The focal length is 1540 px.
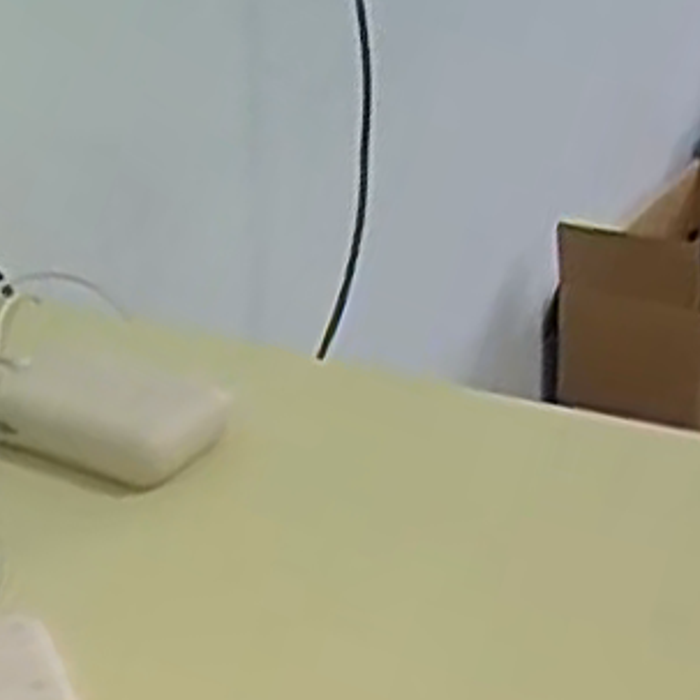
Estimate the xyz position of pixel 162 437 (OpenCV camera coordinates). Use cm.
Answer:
(-8.2, 3.8, 66.9)

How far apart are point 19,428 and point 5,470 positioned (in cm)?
2.0

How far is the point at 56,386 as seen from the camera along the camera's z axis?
0.716 metres

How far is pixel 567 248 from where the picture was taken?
188.5 centimetres

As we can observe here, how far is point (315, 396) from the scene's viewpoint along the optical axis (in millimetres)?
697

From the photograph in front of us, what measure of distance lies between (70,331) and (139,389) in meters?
0.094

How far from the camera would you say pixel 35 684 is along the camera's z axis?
1.629ft

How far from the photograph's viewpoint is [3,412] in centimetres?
69.9

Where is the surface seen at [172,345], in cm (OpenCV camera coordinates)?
(-8.7, -0.2, 75.2)

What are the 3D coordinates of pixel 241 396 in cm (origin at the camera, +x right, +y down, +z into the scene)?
(-4.8, 2.0, 68.1)

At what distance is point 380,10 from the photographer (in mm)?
2307

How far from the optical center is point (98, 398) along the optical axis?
69.9cm

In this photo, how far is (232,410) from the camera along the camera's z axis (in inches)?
26.71

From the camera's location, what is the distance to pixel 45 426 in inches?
26.99
